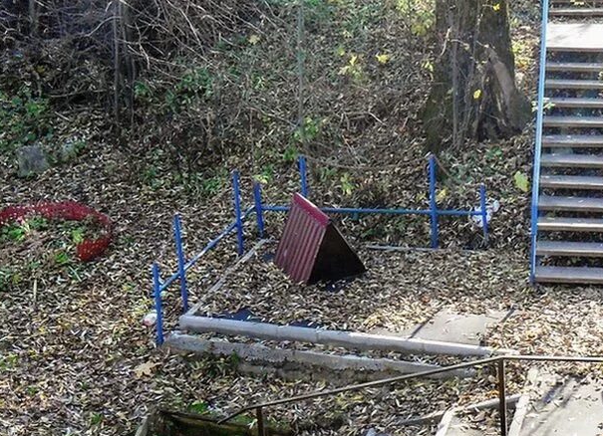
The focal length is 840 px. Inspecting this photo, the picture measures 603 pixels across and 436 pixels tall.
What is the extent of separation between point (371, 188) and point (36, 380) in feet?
16.1

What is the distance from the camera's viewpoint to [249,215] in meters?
11.7

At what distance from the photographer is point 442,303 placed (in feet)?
29.3

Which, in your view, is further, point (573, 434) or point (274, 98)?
point (274, 98)

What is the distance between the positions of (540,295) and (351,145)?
4365 mm

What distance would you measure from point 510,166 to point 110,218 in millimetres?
5558

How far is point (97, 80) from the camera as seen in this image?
47.0 feet

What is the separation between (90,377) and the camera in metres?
8.97

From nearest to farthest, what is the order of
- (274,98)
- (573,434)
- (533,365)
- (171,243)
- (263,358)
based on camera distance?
(573,434)
(533,365)
(263,358)
(171,243)
(274,98)

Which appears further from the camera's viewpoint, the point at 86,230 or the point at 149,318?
the point at 86,230

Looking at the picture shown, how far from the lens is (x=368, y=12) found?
14647mm

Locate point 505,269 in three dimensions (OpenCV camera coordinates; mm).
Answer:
(2358, 591, 9619)

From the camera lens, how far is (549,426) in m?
6.31

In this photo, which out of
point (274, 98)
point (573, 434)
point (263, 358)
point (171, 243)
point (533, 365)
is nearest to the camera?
point (573, 434)

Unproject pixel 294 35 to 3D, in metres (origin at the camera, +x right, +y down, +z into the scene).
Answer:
(-0.12, -3.16, 14.35)

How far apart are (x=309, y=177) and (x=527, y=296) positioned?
433 centimetres

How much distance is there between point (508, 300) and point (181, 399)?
3.48 meters

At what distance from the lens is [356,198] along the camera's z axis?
37.7 ft

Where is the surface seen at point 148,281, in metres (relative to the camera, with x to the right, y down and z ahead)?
(-1.87, 0.76, 10.63)

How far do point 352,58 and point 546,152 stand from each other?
4068 millimetres

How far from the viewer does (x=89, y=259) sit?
1101cm

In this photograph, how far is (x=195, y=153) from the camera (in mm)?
13315

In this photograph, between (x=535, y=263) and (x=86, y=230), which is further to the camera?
(x=86, y=230)
